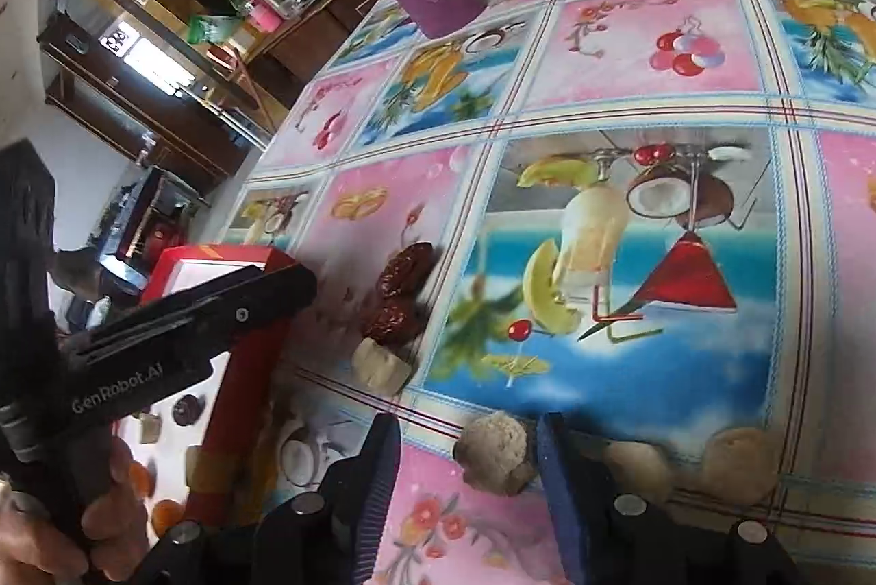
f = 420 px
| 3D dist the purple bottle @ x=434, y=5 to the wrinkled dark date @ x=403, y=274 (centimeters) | 25.9 |
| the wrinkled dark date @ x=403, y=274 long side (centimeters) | 3.0 |
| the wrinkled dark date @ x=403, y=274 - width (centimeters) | 1.9 |
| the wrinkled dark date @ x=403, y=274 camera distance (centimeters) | 18.3 |
